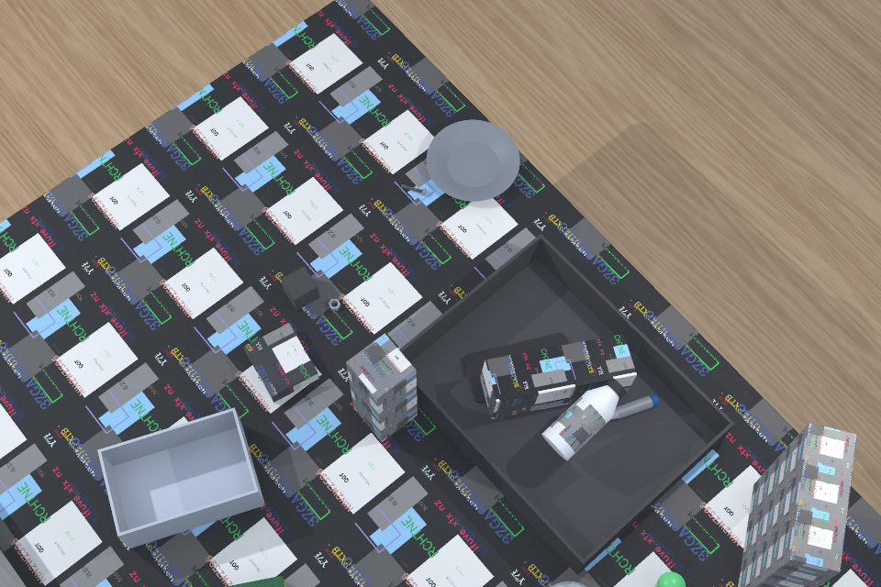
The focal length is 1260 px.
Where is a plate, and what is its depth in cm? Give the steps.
Pixel: (473, 160)
Endpoints: (427, 160), (519, 160)
Apparent size = 519 - 427 = 92 px
True size: about 14.9 cm
Depth = focal length * true size / apparent size = 1260 * 14.9 / 92 = 204.1 cm
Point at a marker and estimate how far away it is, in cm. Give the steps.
Pixel: (636, 406)
Endpoints: (614, 414), (657, 399)
Apparent size = sqrt((657 - 614)^2 + (414 - 399)^2) = 46 px
True size: about 6.9 cm
Depth = focal length * true size / apparent size = 1260 * 6.9 / 46 = 189.0 cm
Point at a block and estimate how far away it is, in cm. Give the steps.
Pixel: (300, 288)
Endpoints: (292, 272), (308, 303)
Apparent size = sqrt((308 - 292)^2 + (303 - 272)^2) = 35 px
True size: about 5.3 cm
Depth = focal length * true size / apparent size = 1260 * 5.3 / 35 = 190.8 cm
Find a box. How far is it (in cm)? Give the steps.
Pixel: (554, 375)
Endpoints: (484, 390), (632, 361)
Apparent size = sqrt((632 - 484)^2 + (390 - 361)^2) = 151 px
True size: about 21.8 cm
Depth = focal length * true size / apparent size = 1260 * 21.8 / 151 = 181.9 cm
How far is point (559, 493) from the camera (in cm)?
181.8
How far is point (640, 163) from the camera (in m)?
2.764
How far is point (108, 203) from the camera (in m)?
2.004
